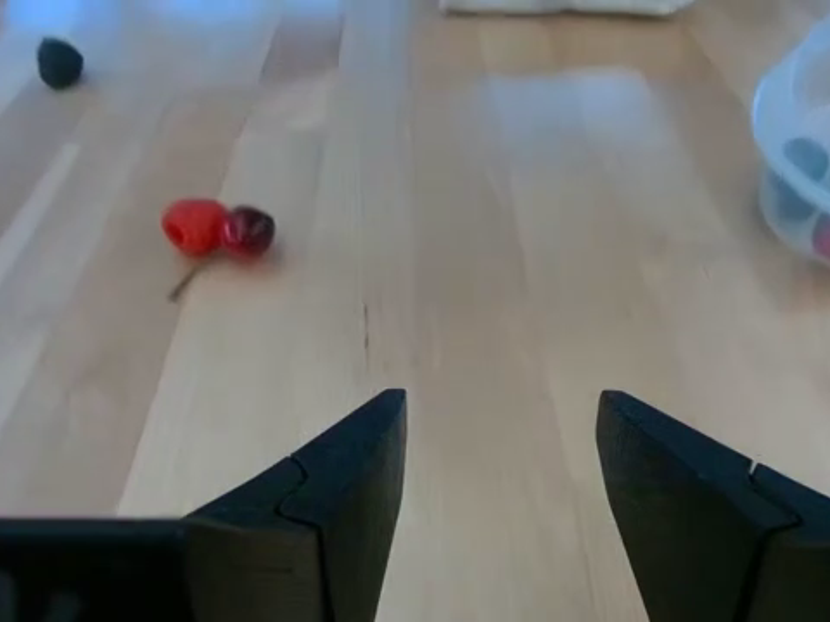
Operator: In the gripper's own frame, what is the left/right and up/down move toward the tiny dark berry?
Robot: left: 0.242 m / up: 0.085 m
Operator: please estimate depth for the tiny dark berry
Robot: about 0.323 m
